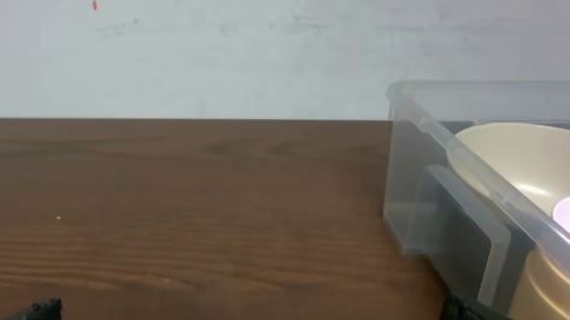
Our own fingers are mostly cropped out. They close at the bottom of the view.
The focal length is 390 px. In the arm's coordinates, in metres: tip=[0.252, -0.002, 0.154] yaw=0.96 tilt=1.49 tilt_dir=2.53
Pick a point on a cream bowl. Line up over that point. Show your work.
Cream bowl: pixel (542, 158)
Going straight down, the gripper lands: below the picture
Offset right in the picture ≈ 0.276 m
Offset up in the picture ≈ 0.252 m
Picture right, in the arm's axes = (cos(yaw), sin(yaw)) = (cos(0.96), sin(0.96)) = (0.574, 0.819)
Picture up, in the arm's axes = (-sin(yaw), cos(yaw)) = (-0.819, 0.574)
Move = offset right * picture right + offset up * picture up = 0.276 * (0.574, 0.819) + 0.252 * (-0.819, 0.574) = (-0.048, 0.371) m
Target = tip + move = (0.252, -0.002) + (-0.048, 0.371) = (0.204, 0.369) m
Length of the move = sqrt((-0.048)^2 + 0.371^2) = 0.374 m
Lined up before moving (within 0.02 m)? 0.374 >= 0.02, so no
